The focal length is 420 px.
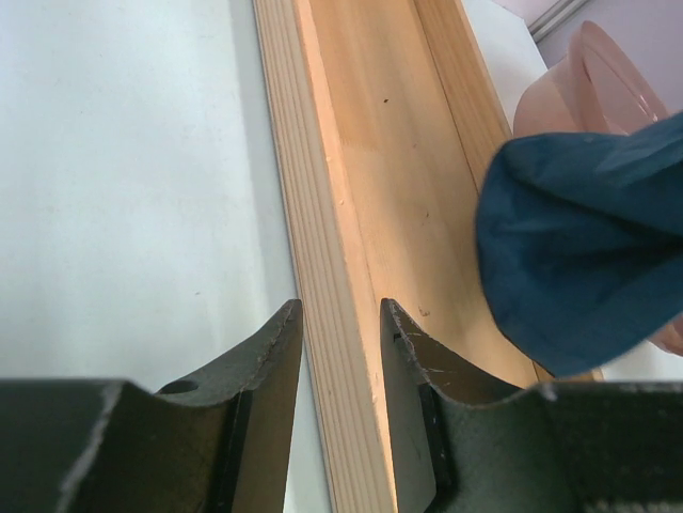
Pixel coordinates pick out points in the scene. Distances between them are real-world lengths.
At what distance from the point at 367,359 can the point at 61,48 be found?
0.240m

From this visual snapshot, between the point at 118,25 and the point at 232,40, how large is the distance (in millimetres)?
78

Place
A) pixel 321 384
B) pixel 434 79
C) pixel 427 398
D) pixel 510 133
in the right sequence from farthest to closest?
pixel 434 79, pixel 510 133, pixel 321 384, pixel 427 398

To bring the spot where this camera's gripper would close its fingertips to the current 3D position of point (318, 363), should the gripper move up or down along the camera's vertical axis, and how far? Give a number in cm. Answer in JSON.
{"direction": "down", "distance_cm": 4.1}

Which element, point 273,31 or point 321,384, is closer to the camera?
point 321,384

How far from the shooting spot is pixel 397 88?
1.350 ft

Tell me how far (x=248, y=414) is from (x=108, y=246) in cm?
17.3

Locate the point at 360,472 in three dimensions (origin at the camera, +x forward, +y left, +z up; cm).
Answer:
(20.7, -0.7, -10.6)

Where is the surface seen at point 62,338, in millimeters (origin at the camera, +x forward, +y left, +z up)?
(181, 124, -34)

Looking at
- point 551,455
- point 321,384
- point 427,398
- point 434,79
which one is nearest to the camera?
point 551,455

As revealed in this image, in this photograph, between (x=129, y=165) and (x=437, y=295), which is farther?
(x=437, y=295)

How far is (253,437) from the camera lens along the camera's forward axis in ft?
0.240

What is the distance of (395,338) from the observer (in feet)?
0.363

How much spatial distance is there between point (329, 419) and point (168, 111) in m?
0.206

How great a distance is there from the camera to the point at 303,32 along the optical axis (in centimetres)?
27.5

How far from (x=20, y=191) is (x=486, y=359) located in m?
0.320

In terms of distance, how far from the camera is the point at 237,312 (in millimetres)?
230

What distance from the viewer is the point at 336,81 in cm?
36.1

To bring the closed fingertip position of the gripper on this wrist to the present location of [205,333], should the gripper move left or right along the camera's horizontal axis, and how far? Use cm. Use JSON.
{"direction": "left", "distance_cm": 7.1}

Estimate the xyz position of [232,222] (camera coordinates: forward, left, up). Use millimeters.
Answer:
(250, 68, 22)

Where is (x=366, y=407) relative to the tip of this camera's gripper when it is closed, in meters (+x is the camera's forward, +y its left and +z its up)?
(0.057, -0.012, -0.056)

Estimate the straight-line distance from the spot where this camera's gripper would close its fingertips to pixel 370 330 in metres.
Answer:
0.074

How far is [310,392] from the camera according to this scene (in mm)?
238

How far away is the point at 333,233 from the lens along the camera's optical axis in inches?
9.24

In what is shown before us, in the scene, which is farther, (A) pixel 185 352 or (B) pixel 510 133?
(B) pixel 510 133

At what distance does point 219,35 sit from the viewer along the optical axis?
0.994ft

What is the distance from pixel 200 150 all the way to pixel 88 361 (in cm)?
13.7
